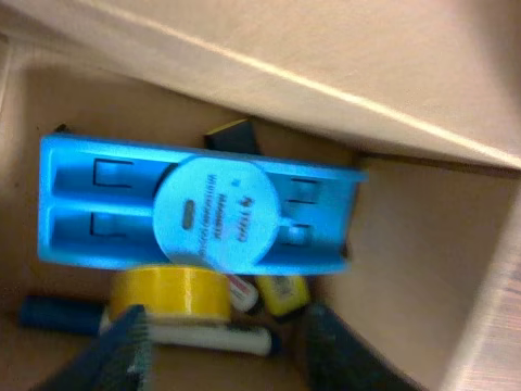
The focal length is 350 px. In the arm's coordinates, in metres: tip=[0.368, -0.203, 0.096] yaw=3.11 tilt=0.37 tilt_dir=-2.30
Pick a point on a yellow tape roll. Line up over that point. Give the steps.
Yellow tape roll: at (182, 292)
Where the gripper would land: (197, 252)
Gap right in the image ≈ -0.008 m
Gap up in the image ≈ -0.012 m
Image right, in the arm's axes = (cos(yaw), sin(yaw)) = (cos(3.11), sin(3.11)) = (-1.000, 0.032)
Image up, in the arm's axes = (-sin(yaw), cos(yaw)) = (-0.032, -1.000)
Move = gap right × image right + gap up × image up = -0.008 × (-1.000, 0.032) + (-0.012) × (-0.032, -1.000) = (0.008, 0.012) m
Target = tip + move = (0.368, -0.203) + (0.008, 0.012) = (0.376, -0.191) m
Distance to move = √(0.008² + 0.012²) = 0.014 m
Lined up before the move (within 0.02 m)? 0.014 < 0.02, so yes
